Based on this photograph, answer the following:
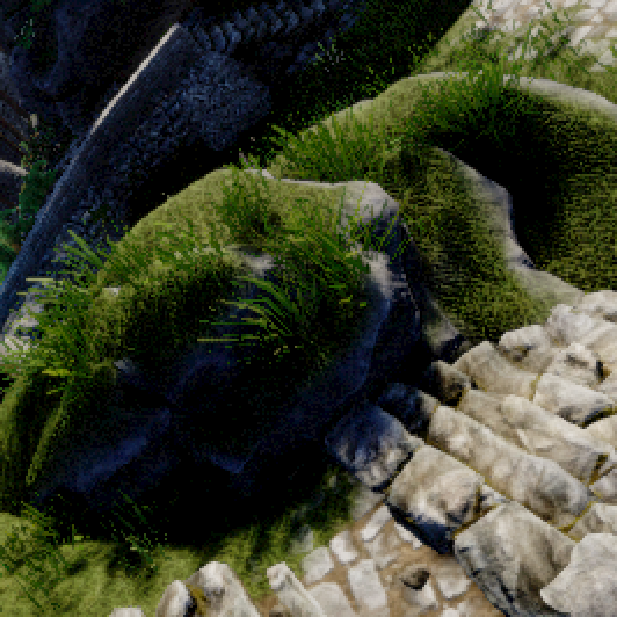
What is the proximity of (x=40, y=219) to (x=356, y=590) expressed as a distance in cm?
1439

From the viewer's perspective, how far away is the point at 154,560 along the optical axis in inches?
226

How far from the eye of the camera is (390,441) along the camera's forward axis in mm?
5404

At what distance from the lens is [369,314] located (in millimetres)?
5851

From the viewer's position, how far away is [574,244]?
23.6 ft

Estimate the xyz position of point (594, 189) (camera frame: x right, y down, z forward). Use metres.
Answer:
(2.39, -0.95, 7.39)

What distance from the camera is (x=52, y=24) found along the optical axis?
21385 millimetres

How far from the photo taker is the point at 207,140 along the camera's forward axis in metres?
18.1

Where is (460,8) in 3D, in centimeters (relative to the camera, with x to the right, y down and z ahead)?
(240, -498, 1463)

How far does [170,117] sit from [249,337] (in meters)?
13.4

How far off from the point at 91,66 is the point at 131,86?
5.28m

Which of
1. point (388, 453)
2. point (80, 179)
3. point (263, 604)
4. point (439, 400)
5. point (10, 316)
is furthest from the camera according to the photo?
point (80, 179)

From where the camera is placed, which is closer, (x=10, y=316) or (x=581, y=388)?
(x=581, y=388)

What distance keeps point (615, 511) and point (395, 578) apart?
1.29 meters

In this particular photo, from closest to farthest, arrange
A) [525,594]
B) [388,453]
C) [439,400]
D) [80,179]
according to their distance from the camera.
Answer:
[525,594] < [388,453] < [439,400] < [80,179]

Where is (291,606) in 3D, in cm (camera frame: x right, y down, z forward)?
(-11, 200, 480)

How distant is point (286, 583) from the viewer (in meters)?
4.98

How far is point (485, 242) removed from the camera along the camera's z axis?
23.3ft

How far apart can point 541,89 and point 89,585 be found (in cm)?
620

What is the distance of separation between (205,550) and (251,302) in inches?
78.8

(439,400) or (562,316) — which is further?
(562,316)

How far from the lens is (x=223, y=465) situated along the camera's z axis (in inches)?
235

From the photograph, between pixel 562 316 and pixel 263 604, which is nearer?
pixel 263 604
